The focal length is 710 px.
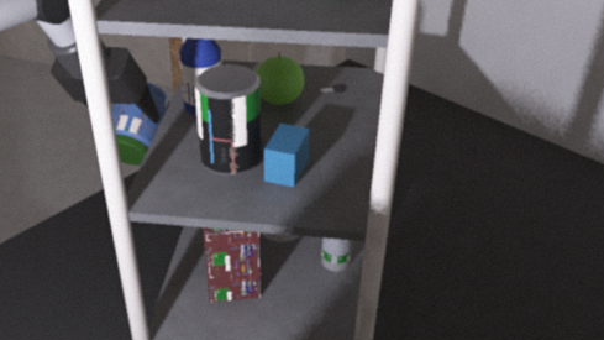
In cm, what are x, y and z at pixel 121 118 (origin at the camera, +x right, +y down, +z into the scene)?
(-27.7, -8.0, 107.7)

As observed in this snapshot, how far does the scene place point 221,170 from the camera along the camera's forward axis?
83.0 cm

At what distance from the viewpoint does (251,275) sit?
3.134ft

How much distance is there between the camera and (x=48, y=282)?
3.317 ft

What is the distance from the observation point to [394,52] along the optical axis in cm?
62.6

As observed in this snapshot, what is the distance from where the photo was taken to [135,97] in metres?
1.004

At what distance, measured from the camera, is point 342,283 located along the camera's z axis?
1013mm

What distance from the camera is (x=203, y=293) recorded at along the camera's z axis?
987mm

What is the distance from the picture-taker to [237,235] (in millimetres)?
910

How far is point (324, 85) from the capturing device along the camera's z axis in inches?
39.98

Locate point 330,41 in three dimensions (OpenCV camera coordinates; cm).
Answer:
(2.4, -11.2, 63.6)

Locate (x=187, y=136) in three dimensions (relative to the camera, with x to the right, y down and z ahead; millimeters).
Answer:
(-147, -43, 903)
